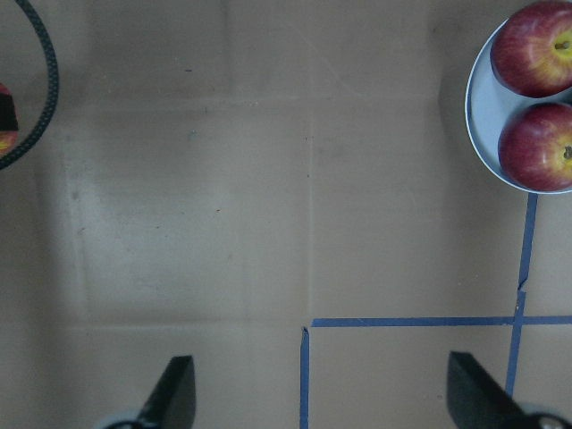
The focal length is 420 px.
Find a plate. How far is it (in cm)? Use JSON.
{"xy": [492, 103], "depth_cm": 40.4}
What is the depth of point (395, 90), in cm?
40.9
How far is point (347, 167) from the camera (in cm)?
42.5
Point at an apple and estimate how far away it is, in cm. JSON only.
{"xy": [534, 142], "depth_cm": 35.7}
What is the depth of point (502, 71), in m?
0.365
